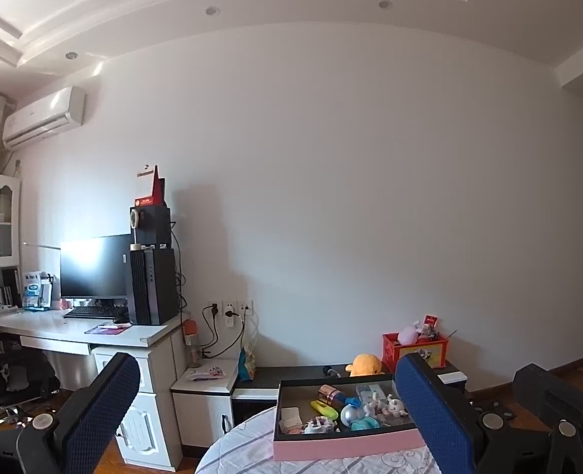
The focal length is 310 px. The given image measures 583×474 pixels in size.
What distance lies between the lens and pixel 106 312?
4.852ft

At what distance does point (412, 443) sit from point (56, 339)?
150.4 cm

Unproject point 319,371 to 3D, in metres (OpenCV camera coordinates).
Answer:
(0.158, 0.710, 1.536)

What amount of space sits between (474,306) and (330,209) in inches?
43.24

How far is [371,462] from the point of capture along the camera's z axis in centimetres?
41.2

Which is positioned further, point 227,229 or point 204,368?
point 227,229

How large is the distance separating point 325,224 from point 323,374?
805 millimetres

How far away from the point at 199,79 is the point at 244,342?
1.626 m

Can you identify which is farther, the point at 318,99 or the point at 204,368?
the point at 318,99

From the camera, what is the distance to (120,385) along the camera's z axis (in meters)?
0.086

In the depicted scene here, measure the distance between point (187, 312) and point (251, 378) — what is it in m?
0.524

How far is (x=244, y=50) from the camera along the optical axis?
5.809ft

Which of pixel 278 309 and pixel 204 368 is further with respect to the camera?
pixel 278 309

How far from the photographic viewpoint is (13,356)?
109.9 cm

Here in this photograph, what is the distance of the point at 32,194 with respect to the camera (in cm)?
172.6

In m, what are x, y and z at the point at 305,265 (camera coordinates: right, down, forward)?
(0.078, 0.153, 1.680)

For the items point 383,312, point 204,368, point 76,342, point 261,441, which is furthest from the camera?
point 383,312

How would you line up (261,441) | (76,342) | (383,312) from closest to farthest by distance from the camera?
(261,441), (76,342), (383,312)

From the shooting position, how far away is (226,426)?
4.091ft

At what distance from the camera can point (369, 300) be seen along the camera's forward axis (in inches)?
65.67

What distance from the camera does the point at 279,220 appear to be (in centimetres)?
169.6

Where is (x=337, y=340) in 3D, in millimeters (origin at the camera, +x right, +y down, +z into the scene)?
(267, 571, 1653)
